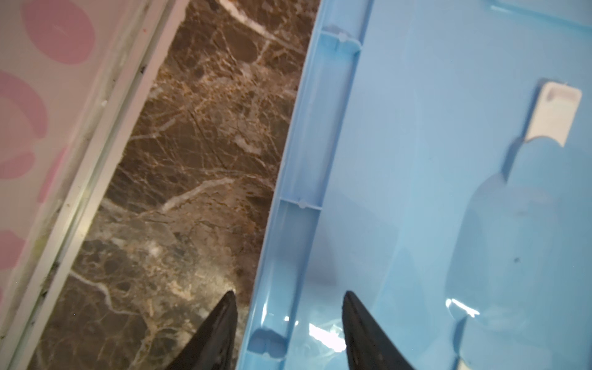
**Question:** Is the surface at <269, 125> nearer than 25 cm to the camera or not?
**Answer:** yes

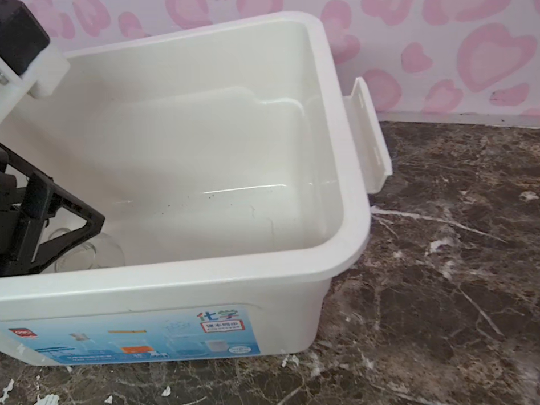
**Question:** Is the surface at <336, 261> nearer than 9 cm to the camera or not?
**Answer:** no

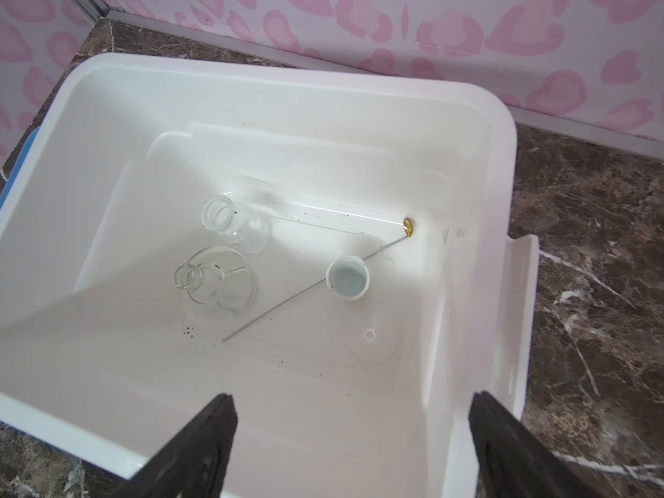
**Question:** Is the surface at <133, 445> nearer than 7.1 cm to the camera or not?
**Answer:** no

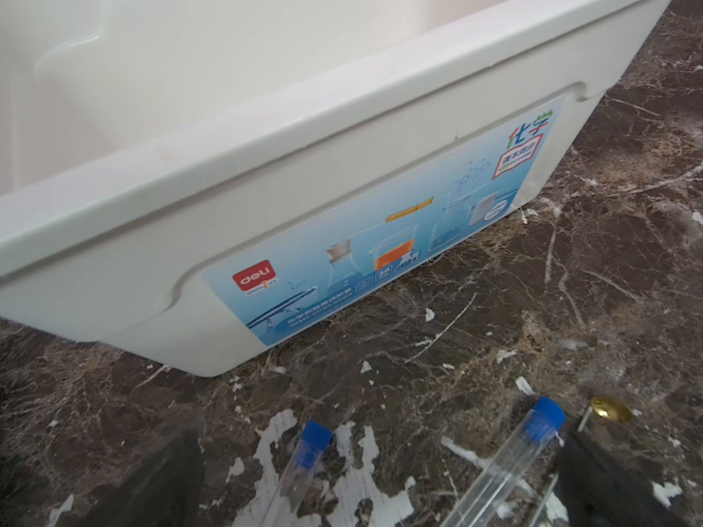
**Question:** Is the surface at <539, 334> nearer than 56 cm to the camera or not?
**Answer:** yes

